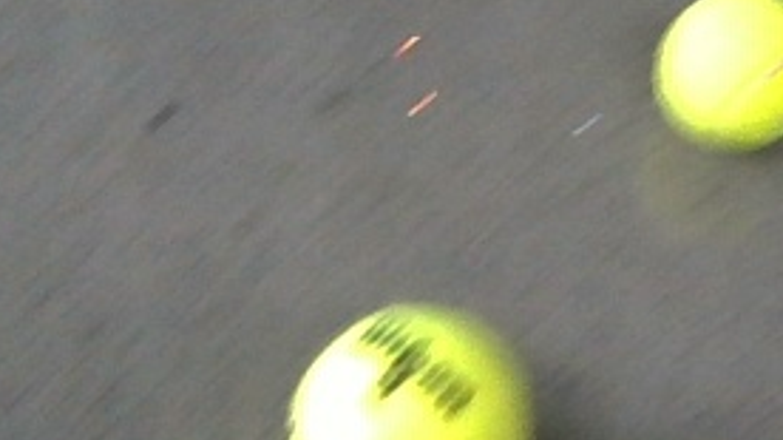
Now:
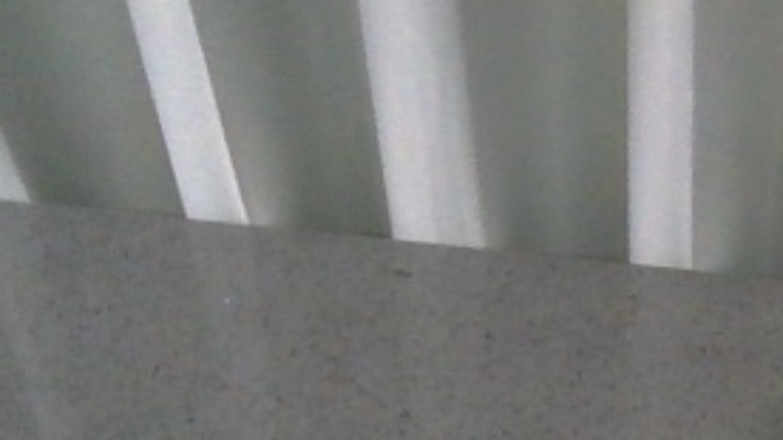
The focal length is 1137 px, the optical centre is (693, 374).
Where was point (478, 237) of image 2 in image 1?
out of view
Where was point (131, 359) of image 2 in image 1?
out of view
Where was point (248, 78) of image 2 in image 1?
out of view
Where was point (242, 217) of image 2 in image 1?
out of view
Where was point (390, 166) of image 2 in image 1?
out of view
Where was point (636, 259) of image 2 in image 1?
out of view
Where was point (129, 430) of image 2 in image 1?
out of view
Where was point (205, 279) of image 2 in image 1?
out of view
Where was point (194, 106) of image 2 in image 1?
out of view
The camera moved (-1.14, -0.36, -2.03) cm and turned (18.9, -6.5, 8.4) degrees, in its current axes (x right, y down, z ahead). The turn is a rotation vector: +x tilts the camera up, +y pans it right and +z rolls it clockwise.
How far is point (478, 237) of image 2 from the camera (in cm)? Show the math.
Same point in image 1: out of view, so can't triangulate
Depth: about 73.1 cm
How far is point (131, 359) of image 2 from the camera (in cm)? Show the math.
Same point in image 1: out of view, so can't triangulate
Depth: about 61.4 cm
